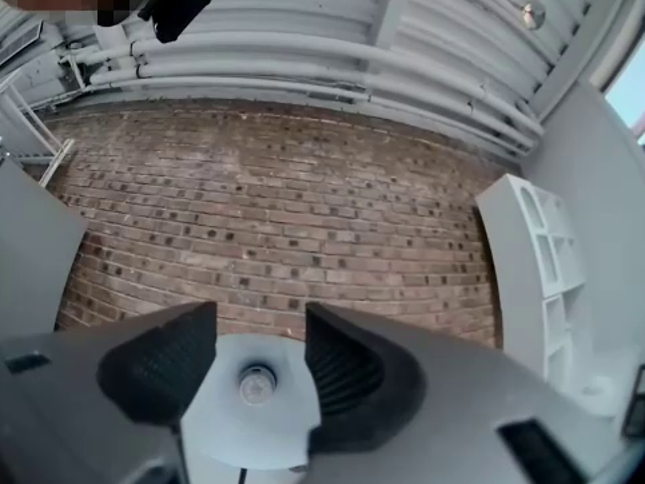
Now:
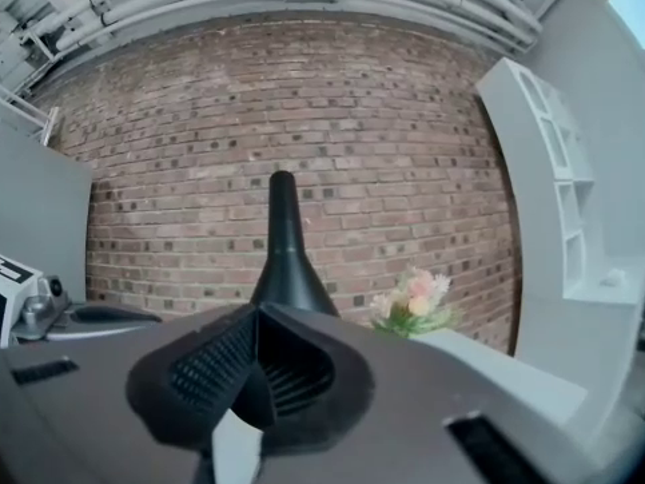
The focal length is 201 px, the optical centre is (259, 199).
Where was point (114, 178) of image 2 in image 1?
[107, 235]
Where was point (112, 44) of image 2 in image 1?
[142, 95]
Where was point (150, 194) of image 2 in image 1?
[137, 265]
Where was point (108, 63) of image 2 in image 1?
[133, 113]
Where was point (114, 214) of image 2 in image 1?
[97, 272]
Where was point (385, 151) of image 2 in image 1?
[377, 268]
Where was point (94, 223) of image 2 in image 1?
[76, 273]
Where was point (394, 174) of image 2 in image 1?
[383, 292]
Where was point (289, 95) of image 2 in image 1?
[293, 197]
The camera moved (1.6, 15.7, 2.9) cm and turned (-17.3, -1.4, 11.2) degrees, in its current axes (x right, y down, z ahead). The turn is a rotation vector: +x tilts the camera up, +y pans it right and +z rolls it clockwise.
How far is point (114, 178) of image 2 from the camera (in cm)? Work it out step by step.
Match in image 1: (107, 235)
Lens distortion: too large to triangulate
Depth ~ 85.4 cm
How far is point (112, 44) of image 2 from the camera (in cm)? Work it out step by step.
Match in image 1: (142, 95)
Lens distortion: too large to triangulate
Depth ~ 114.3 cm
